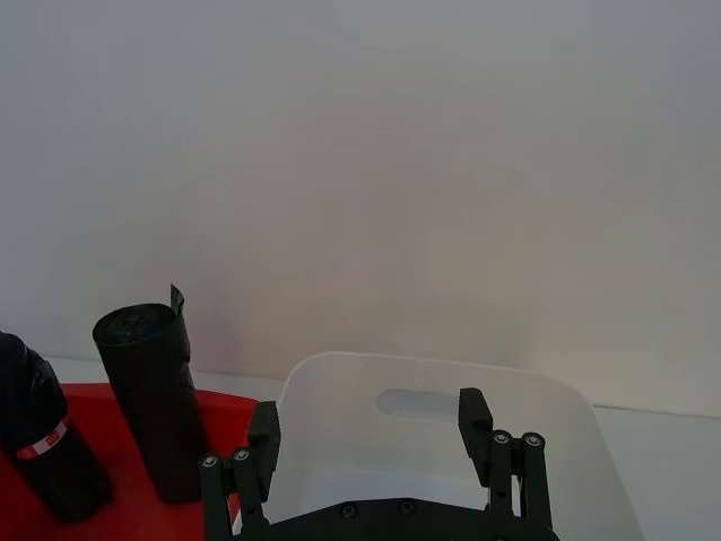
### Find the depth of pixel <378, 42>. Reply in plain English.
In camera coordinates, pixel <378, 42> has a depth of 26.5 cm.

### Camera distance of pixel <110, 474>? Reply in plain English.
Looking through the camera, pixel <110, 474> is about 34.8 cm away.

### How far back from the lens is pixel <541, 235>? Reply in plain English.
Pixel <541, 235> is at a depth of 32.8 cm.

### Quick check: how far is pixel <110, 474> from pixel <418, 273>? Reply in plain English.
The distance separating pixel <110, 474> and pixel <418, 273> is roughly 29.3 cm.

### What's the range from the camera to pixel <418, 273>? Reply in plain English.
From where the picture was taken, pixel <418, 273> is about 36.0 cm away.

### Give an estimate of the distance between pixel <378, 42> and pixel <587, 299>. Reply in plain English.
The direct distance between pixel <378, 42> and pixel <587, 299> works out to 25.2 cm.

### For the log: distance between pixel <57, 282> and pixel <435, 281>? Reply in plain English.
The distance of pixel <57, 282> from pixel <435, 281> is about 34.2 cm.

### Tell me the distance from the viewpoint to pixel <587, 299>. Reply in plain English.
From the viewpoint of this photo, pixel <587, 299> is 35.6 cm away.

